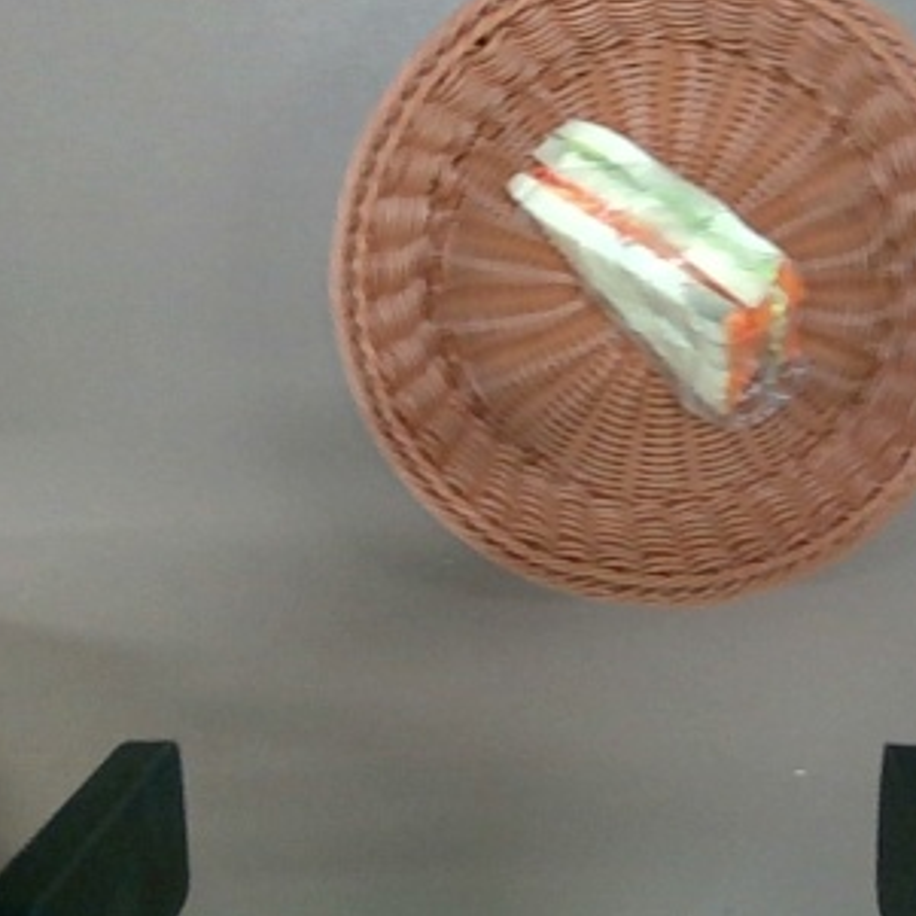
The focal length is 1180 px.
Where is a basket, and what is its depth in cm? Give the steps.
Location: (448, 403)
Edge pixels: (429, 508), (902, 34)
Apparent span = sqrt((902 - 429)^2 + (508 - 34)^2) = 670 px
Physical span ≈ 29.2 cm
Distance from the camera = focal length * physical span / apparent span = 1180 * 29.2 / 670 = 51.4 cm
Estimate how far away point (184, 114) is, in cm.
55.4
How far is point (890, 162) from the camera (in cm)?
54.0
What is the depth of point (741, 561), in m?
0.548
